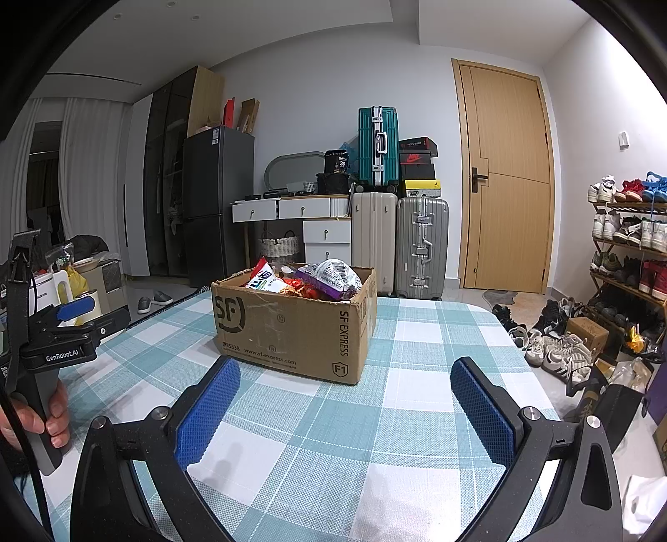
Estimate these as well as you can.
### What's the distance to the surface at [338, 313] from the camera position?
About 27.6 cm.

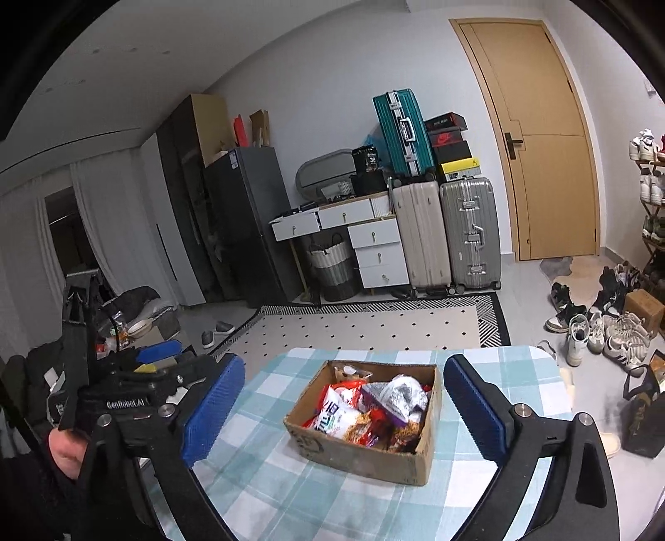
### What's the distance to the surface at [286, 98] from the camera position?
About 212.6 cm.

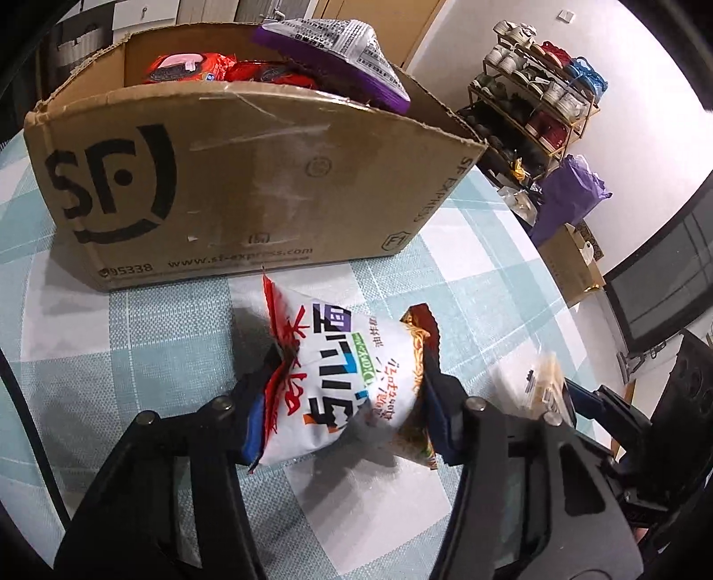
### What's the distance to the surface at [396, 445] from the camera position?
About 9.8 cm.

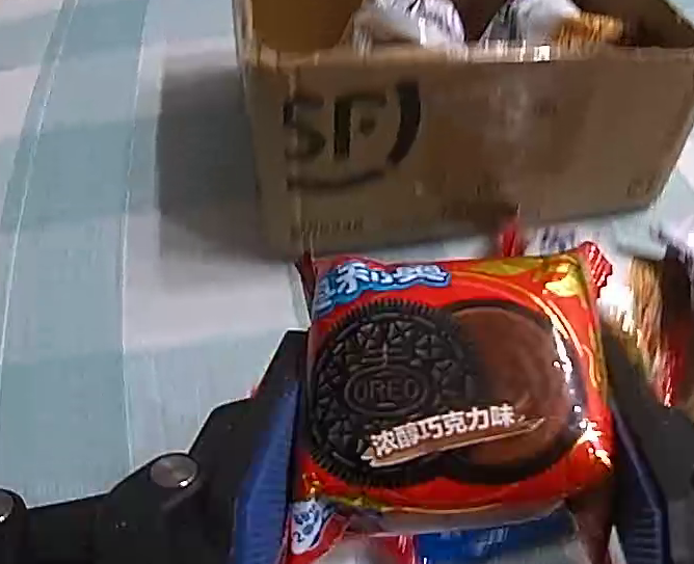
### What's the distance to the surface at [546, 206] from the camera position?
About 34.2 cm.

